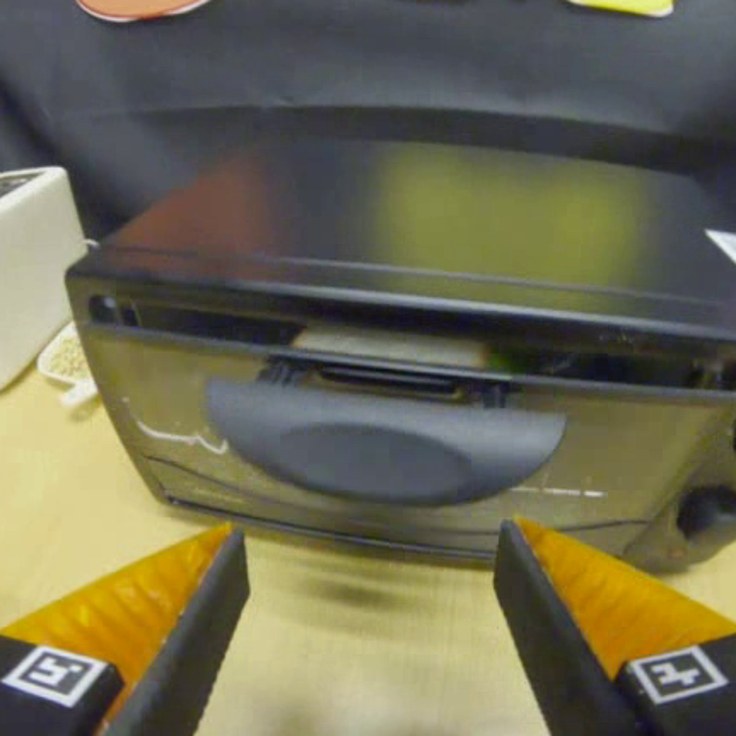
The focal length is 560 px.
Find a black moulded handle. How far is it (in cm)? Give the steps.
Position in the image: (397, 451)
Edge pixels: (218, 431), (541, 466)
Size in pixels = sqrt((541 - 218)^2 + (466 - 431)^2) = 325 px
Physical size: about 11.3 cm
Depth = focal length * physical size / size in pixels = 560 * 11.3 / 325 = 19.5 cm
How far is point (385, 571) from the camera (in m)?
0.298
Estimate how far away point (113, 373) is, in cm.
22.6
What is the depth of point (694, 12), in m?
0.516
